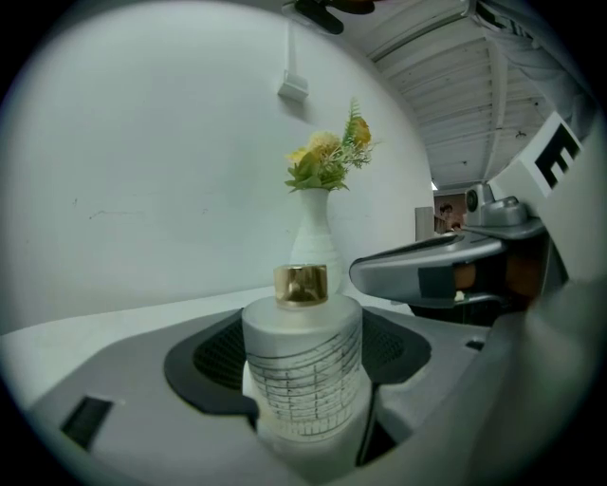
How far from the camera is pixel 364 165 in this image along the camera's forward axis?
0.504 meters

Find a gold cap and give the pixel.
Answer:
(300, 285)

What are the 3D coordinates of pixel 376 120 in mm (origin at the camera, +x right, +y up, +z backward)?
(388, 658, -582)

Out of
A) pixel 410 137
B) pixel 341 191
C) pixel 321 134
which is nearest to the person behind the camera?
pixel 321 134

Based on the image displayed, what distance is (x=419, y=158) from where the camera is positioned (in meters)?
1.055

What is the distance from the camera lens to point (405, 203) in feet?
2.488

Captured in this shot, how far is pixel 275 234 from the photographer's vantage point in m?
0.317

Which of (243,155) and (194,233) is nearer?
(194,233)

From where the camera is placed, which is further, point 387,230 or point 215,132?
point 387,230

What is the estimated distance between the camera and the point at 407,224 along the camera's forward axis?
0.780m

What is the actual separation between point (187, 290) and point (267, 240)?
192 millimetres

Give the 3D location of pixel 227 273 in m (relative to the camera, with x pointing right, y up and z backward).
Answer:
(-0.152, -0.063, -0.262)

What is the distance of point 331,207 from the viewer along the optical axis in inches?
16.07

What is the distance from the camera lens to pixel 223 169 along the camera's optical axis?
0.248 meters

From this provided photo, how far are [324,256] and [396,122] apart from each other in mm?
1249

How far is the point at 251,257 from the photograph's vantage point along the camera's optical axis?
28.9cm

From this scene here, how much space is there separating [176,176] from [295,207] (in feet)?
0.855

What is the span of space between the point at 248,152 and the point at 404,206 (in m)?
0.870
